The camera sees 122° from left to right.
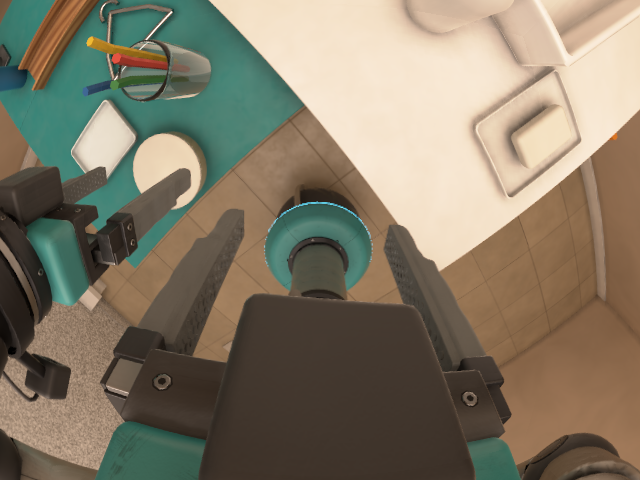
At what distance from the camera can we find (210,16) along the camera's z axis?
339mm

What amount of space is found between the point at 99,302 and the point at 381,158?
1.931 metres

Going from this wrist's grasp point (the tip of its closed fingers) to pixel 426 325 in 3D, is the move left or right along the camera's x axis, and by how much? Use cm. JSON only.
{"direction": "right", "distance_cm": 4.1}

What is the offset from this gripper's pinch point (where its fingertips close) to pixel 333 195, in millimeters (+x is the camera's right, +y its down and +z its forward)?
(51, -153, 897)

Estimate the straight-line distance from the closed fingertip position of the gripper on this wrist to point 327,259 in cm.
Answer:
67.5

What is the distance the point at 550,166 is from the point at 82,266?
1.774ft

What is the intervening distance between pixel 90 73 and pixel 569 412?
2.609 m

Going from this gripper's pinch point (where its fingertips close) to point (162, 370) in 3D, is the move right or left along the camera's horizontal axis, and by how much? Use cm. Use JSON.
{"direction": "left", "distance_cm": 3.2}

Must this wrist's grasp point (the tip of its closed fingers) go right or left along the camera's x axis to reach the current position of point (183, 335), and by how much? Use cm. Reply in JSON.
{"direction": "left", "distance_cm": 3.9}

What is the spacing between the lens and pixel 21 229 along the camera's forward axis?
0.292ft

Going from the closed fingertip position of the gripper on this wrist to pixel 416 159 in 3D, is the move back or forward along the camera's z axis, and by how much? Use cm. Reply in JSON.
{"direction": "forward", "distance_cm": 20.1}

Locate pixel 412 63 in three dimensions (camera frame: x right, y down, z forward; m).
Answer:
(0.113, -0.216, 0.312)

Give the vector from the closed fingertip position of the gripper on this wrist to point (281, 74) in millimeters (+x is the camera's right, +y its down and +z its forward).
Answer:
(-44, -192, 152)

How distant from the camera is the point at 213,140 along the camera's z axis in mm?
432

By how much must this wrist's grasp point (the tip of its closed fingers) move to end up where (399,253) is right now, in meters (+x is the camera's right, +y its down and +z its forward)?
(0.041, 0.012, -0.025)

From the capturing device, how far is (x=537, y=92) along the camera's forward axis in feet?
1.027

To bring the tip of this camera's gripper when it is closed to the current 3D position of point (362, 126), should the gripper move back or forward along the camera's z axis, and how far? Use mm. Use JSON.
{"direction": "forward", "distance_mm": 183}

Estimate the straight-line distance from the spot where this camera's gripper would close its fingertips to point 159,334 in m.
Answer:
0.110

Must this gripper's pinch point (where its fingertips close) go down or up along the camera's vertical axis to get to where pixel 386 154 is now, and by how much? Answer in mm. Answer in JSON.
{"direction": "up", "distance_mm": 104}

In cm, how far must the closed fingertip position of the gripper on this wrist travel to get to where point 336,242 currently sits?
75.2
